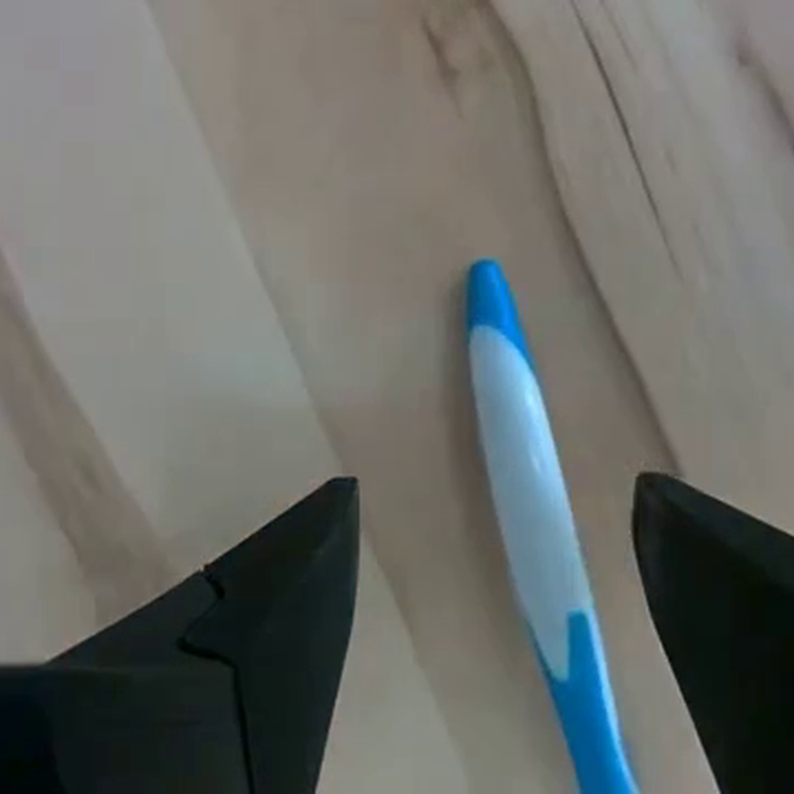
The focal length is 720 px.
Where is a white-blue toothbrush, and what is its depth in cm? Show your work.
Position in the image: (532, 517)
Opposite edges: (504, 539), (571, 523)
Span in pixels = sqrt((571 - 504)^2 + (539 - 523)^2) = 69 px
Actual span ≈ 1.1 cm
Depth = focal length * actual span / span in pixels = 720 * 1.1 / 69 = 11.5 cm
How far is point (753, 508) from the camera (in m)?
0.122
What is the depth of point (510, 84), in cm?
12.3
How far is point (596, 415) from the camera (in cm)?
12.4
